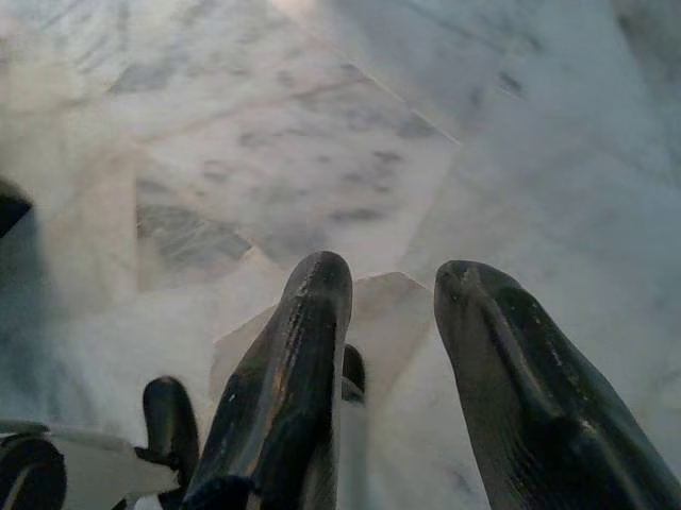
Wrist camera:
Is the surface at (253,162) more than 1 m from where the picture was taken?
No
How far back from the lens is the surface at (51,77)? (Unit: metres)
0.761 m
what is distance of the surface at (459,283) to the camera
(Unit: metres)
0.089 m
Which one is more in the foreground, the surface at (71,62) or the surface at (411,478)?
The surface at (411,478)
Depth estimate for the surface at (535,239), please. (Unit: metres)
0.641 m
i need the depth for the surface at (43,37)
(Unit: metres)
0.772 m
